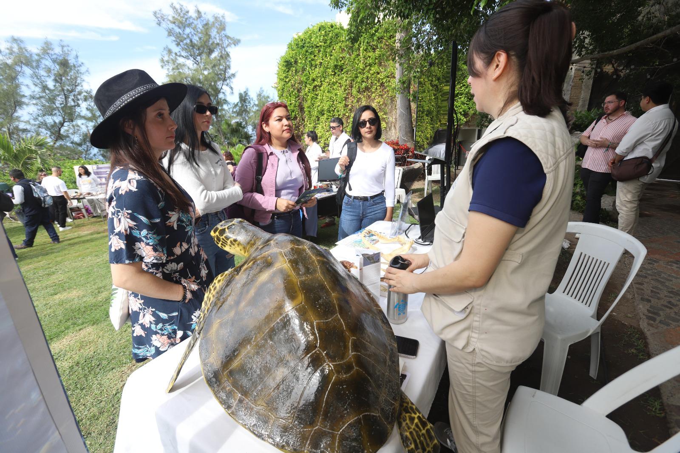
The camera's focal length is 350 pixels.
**Estimate depth: the laptop computer at pixel <426, 217>. Give it in meters.**
1.96 m

**What's the range from the camera to point <273, 183> (meters)?**
2.16 m

**I need to know which is nearer the camera, the stainless steel water bottle or point <262, 170>.**
the stainless steel water bottle

**Tell me which of the woman wearing black hat at pixel <149, 212> and point <556, 342> sits nearer to the lens.**
the woman wearing black hat at pixel <149, 212>

**Figure out the depth difference between the black wide-brim hat at pixel <128, 98> and the closer point <4, 268>
Give it in meters.**
0.56 m

**If you stretched a string from the black wide-brim hat at pixel <128, 98> straight to the stainless steel water bottle at pixel <397, 297>, how long would it be (meters)?**
1.09 m

